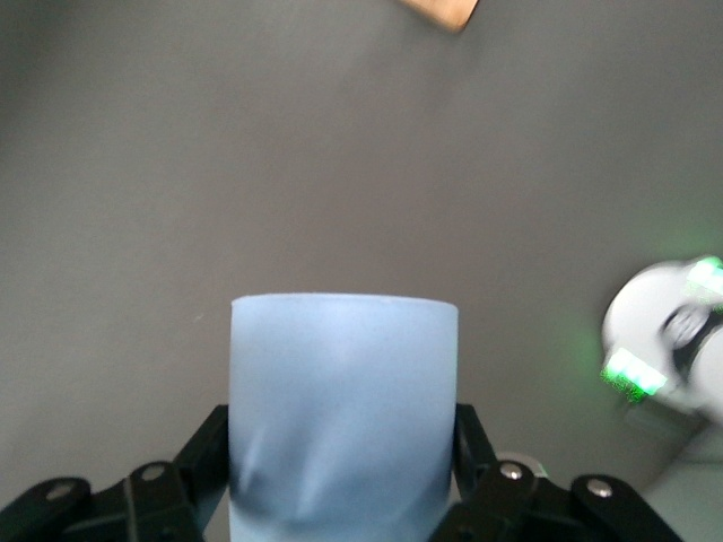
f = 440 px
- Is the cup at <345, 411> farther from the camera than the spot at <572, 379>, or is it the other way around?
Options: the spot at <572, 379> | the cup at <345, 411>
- the spot at <572, 379>
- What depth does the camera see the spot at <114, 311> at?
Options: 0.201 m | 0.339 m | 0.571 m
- 0.571 m
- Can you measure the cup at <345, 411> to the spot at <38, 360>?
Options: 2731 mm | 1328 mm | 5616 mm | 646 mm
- 646 mm
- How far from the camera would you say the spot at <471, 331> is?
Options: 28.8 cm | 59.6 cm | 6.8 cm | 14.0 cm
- 59.6 cm
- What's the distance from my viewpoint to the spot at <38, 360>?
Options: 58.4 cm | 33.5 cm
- 58.4 cm
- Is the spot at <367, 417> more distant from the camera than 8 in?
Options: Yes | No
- No
